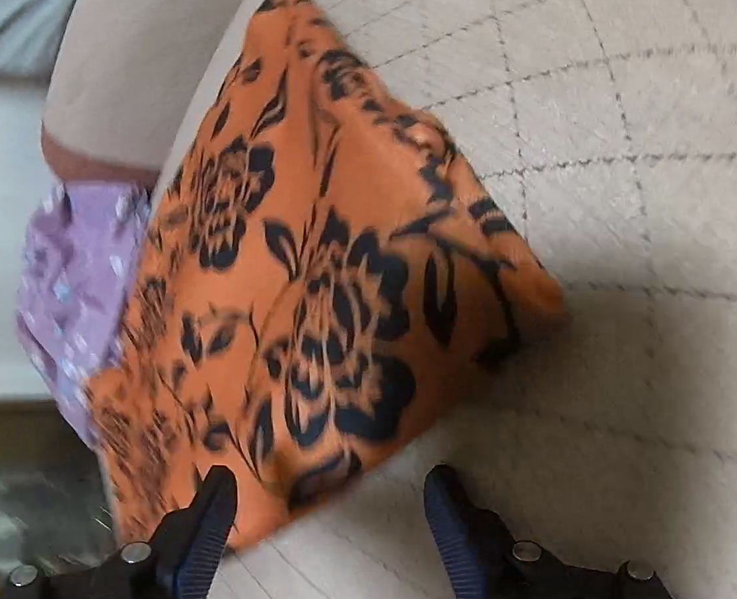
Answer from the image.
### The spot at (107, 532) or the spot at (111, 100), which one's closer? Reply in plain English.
Should be the spot at (111, 100).

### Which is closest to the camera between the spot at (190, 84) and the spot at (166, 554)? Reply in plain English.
The spot at (166, 554) is closest.

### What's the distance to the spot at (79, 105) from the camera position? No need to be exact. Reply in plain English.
The camera is 0.40 metres from the spot at (79, 105).

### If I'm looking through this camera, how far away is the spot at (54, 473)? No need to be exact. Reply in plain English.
Close to 0.84 metres.

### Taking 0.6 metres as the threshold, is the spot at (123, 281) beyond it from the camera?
No.

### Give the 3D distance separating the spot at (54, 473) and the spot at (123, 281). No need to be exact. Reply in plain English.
Looks like 0.86 metres.

